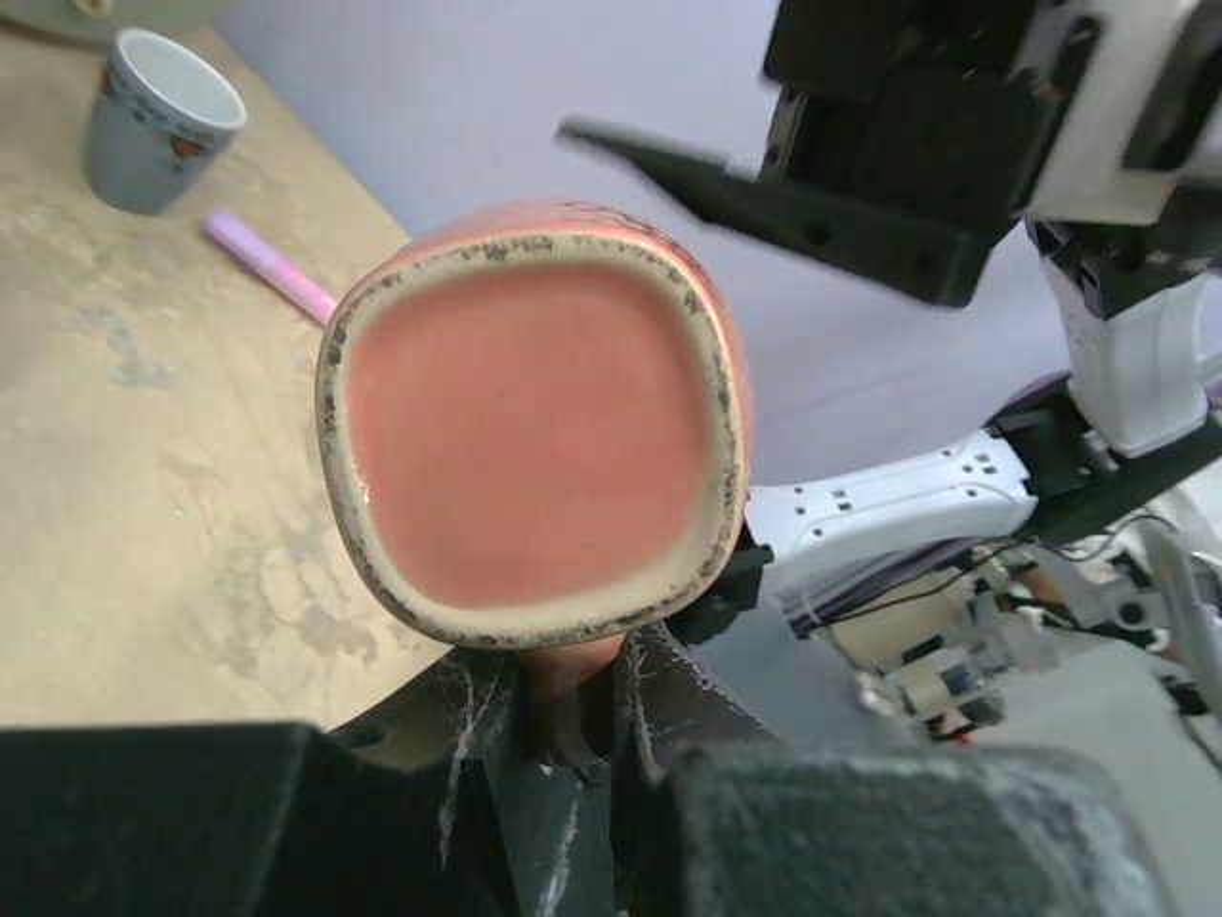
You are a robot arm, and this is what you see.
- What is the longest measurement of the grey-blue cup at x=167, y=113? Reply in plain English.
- My estimate is 10.0 centimeters.
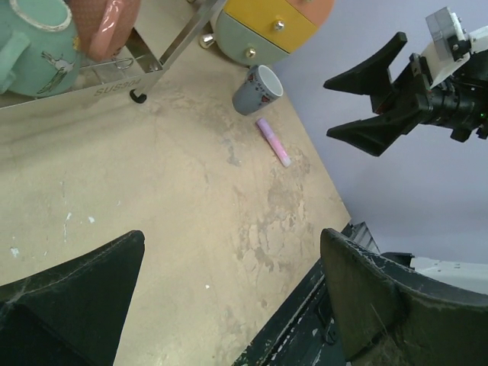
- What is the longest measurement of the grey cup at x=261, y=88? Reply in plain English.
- My estimate is 10.2 centimeters.
